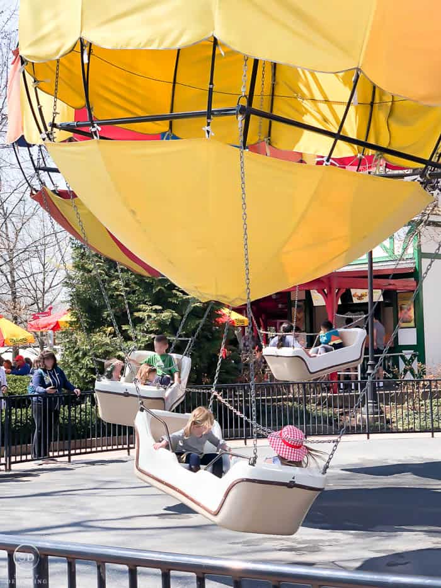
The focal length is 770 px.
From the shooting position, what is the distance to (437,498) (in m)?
10.3

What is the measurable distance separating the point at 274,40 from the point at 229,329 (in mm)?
14250

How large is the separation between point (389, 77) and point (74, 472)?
8917mm

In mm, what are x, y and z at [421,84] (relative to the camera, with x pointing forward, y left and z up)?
(7152, -1871, 1945)

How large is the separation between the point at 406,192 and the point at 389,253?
59.4ft

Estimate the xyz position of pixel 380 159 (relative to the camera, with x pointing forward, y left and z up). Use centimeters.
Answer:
(1208, -252, 212)

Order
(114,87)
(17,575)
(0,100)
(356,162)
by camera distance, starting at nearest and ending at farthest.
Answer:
(17,575)
(114,87)
(356,162)
(0,100)

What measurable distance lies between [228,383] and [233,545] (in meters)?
13.0

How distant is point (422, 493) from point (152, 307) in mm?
10664

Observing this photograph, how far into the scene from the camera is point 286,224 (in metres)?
7.55

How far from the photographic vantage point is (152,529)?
8.50 meters

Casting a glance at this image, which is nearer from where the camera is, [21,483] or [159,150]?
[159,150]

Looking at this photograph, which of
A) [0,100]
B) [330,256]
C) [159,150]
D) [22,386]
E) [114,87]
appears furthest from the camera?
[0,100]

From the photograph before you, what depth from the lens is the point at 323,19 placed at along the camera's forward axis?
263 inches

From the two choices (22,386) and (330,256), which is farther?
(22,386)

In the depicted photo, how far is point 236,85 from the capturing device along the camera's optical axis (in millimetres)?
12859

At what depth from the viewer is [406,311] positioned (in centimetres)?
920

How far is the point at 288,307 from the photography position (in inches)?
1187

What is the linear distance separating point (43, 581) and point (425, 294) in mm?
24948

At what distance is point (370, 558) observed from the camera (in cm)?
722

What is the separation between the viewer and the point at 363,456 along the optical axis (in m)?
14.7

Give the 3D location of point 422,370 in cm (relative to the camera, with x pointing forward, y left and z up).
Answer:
(2578, -677, -258)

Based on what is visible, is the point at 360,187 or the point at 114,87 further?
the point at 114,87
